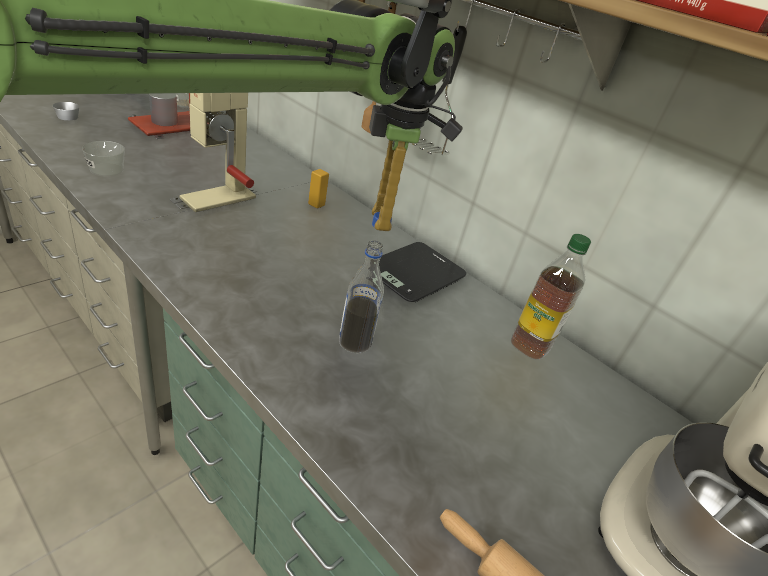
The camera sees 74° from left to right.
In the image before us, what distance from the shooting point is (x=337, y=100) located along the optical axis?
4.747 ft

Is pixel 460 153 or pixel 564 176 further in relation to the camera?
pixel 460 153

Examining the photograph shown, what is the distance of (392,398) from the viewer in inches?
36.26

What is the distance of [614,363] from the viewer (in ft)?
3.629

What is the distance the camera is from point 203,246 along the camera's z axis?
1182mm

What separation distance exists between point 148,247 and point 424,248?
65.5 cm

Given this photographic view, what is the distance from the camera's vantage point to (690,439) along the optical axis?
76.2 cm

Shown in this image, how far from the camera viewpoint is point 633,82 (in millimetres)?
908

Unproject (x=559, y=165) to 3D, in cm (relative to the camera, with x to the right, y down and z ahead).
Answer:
(36.0, -25.1, 105.2)

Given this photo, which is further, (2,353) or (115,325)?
(2,353)

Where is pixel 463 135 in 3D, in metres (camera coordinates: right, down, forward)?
(0.185, -0.354, 1.191)

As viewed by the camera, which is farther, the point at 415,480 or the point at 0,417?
the point at 0,417

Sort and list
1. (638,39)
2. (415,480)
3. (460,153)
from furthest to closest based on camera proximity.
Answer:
(460,153) > (638,39) > (415,480)

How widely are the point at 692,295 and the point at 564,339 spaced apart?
282 millimetres

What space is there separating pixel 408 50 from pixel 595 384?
30.88 inches

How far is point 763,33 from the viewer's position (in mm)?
585

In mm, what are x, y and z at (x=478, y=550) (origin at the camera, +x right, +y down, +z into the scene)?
(127, 354, 691)

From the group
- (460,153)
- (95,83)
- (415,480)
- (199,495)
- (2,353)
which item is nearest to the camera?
(95,83)

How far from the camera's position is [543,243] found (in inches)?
44.66

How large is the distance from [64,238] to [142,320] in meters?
0.666

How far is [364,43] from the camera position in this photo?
21.41 inches

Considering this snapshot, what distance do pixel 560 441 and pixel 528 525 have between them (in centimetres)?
19.2

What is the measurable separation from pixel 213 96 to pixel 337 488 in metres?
0.914
